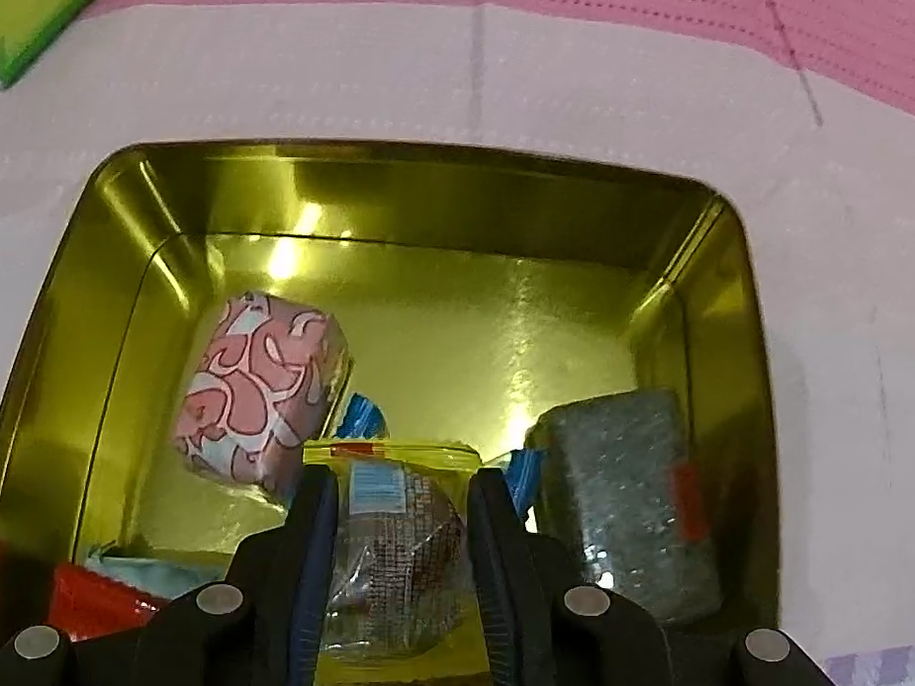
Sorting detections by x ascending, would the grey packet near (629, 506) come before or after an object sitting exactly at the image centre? After.
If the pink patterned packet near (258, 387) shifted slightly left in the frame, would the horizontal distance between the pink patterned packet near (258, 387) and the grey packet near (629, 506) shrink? No.
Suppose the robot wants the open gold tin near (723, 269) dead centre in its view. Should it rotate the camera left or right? Right.
